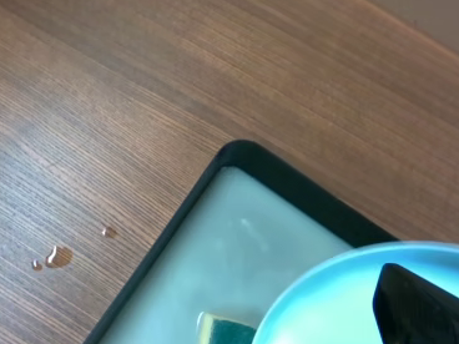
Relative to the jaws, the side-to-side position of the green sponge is 3.5cm to the right.
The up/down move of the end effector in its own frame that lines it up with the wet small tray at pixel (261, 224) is 13.5cm down.
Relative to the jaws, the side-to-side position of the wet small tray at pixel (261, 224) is 7.2cm to the right.
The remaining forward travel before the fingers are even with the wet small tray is 20.1cm.
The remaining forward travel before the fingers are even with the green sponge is 11.6cm.
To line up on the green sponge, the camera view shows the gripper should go down.
